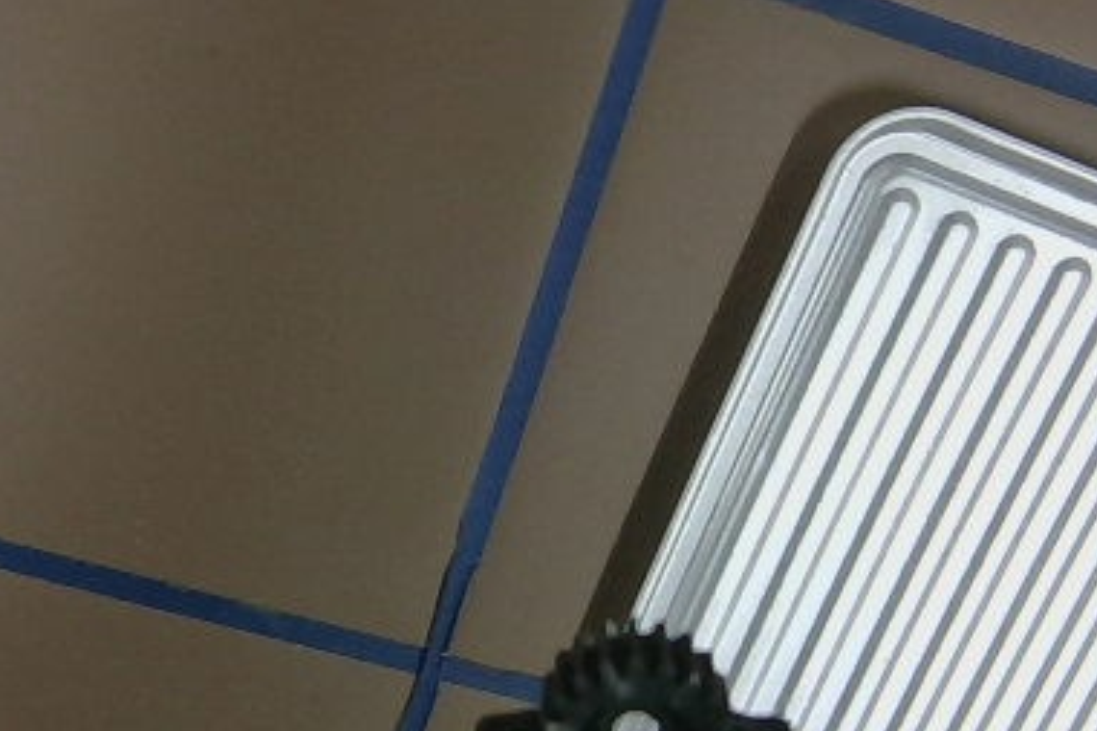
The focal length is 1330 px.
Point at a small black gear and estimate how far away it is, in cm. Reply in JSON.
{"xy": [633, 706], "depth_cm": 13.9}
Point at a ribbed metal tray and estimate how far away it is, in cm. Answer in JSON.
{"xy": [1043, 420], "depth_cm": 42.1}
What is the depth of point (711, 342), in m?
0.411
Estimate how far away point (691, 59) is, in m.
0.387
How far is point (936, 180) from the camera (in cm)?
39.8
